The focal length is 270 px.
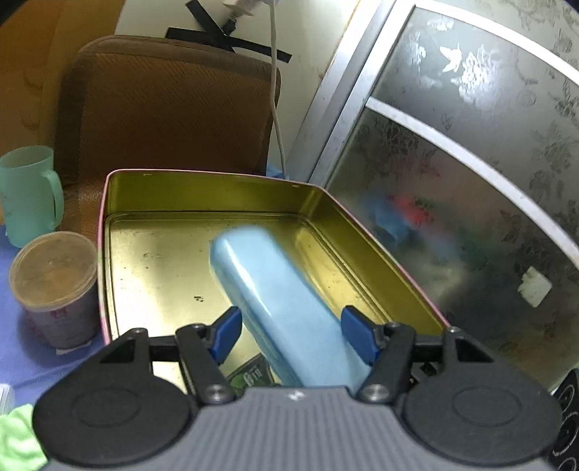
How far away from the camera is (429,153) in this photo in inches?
16.96

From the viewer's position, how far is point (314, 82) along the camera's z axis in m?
0.483

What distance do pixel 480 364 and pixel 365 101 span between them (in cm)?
54.9

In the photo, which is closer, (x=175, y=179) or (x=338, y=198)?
(x=175, y=179)

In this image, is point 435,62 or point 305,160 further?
point 305,160

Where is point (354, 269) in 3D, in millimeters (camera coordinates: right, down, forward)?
(82, 28, 375)

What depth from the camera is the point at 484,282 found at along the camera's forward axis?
40.2 centimetres

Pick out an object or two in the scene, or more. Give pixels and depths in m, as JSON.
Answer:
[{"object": "gold tin", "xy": [152, 268], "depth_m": 0.243}, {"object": "blue case", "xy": [282, 308], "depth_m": 0.137}]

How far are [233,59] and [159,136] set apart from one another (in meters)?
0.160

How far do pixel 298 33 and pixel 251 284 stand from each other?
0.472 metres

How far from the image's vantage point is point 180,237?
0.967ft

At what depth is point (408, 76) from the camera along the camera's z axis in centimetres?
41.4

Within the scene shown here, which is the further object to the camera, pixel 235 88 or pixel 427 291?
pixel 427 291

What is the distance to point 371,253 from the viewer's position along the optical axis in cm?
34.8

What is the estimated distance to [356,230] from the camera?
364mm

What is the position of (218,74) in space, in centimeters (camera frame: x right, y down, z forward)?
(-11.4, -25.5, 32.3)

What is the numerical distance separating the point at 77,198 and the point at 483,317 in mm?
689

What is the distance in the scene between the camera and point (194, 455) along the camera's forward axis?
0.040 metres
